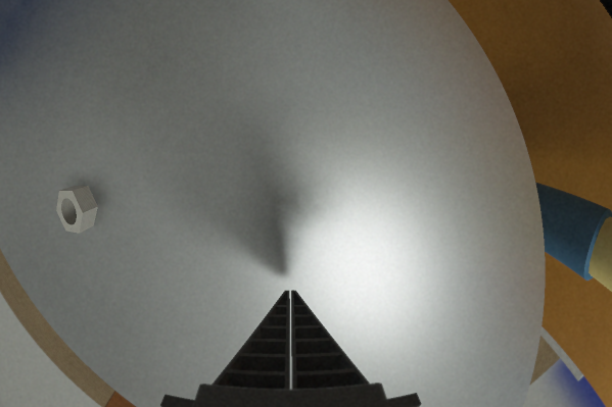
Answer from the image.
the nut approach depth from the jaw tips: 0.007 meters
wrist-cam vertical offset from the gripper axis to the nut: Up 0.056 meters
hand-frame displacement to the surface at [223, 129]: Left 0.037 meters, up 0.094 meters, forward 0.015 meters
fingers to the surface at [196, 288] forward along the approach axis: 0.019 meters
